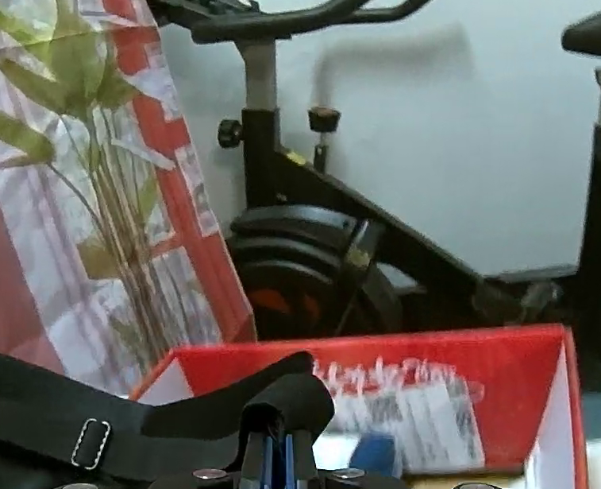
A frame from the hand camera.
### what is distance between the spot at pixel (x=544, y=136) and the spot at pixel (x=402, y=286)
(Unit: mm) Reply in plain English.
Roughly 409 mm in a straight line.

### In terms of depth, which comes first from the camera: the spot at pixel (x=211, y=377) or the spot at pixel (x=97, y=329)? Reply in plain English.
That would be the spot at pixel (x=211, y=377).

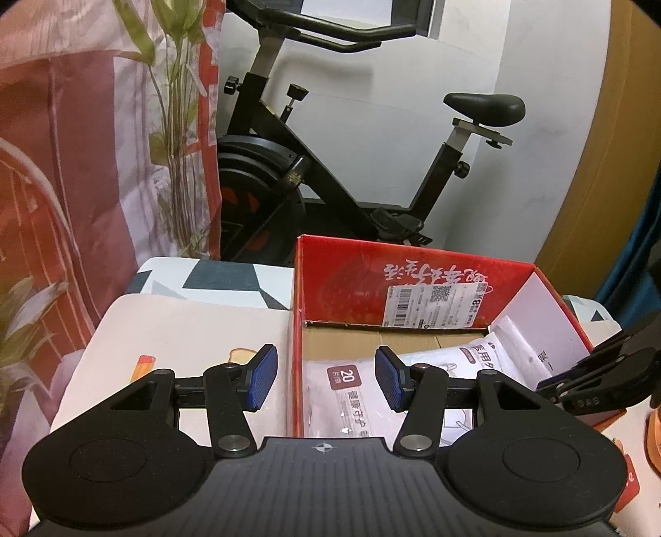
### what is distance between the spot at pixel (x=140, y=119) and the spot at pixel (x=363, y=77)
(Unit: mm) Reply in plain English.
Roughly 806 mm in a straight line.

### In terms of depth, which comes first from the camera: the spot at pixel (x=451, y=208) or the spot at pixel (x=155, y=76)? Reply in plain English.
That would be the spot at pixel (x=155, y=76).

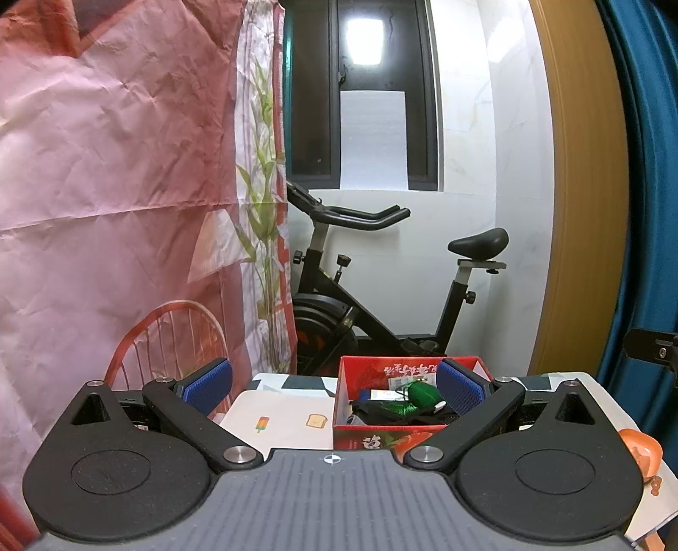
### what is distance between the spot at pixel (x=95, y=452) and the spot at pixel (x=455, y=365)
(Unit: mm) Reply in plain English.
Roughly 125 mm in a straight line.

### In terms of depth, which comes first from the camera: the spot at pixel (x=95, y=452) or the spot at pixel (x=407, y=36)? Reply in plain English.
That would be the spot at pixel (x=95, y=452).

